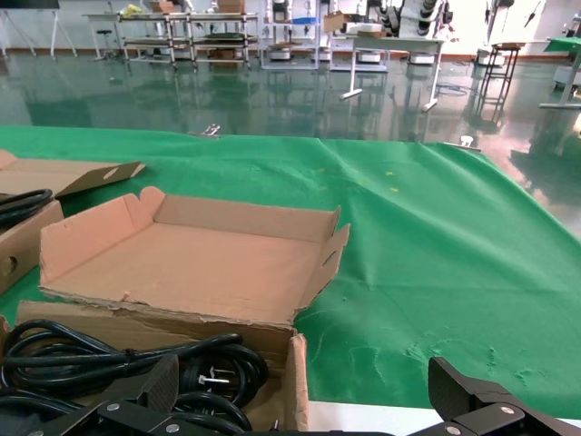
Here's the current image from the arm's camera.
> Find out if pixel (508,89) is farther than 6.2 meters from the camera
Reply YES or NO.
NO.
> Please tell me whether pixel (536,36) or the spot located at (212,373) is farther from the camera.
Pixel (536,36).
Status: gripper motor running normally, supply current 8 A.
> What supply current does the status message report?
The status message reports a supply current of 8 A.
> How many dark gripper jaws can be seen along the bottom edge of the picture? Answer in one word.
Two
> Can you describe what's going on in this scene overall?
Open cardboard boxes holding black cables sit on a table covered with a green cloth, with dark gripper jaws visible at the bottom edge. Behind the table is a large room with a shiny green floor, where workbenches, shelving and other equipment stand in the background.
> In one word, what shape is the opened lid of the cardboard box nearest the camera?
Rectangular
> Estimate the distance from the camera to pixel (445,401).
0.13 meters.
